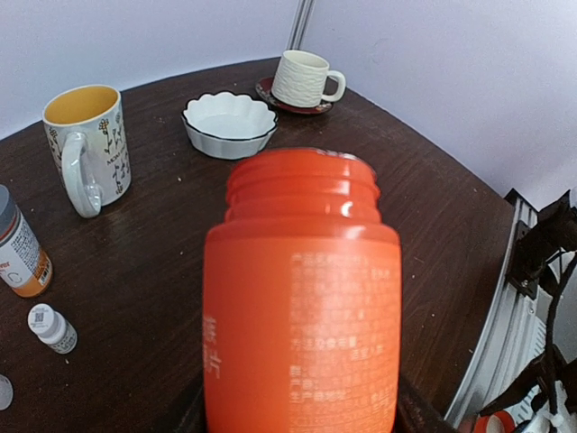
(1) Depth ordering question: the mug @ x=86, y=144 in front of the surface at x=68, y=81 relative to the camera? Reply YES or NO.
Solution: YES
(2) Next: the surface at x=83, y=401 or the surface at x=486, y=371, which is closer to the camera?
Solution: The surface at x=83, y=401
(3) Pick the farther one: the surface at x=50, y=371 or the surface at x=554, y=213.
Solution: The surface at x=554, y=213
(4) How far apart are the mug @ x=86, y=144 and the surface at x=50, y=371 in real space, point to point?
Solution: 21.0 cm
(5) please estimate depth for the surface at x=470, y=319
Solution: 33.2 cm
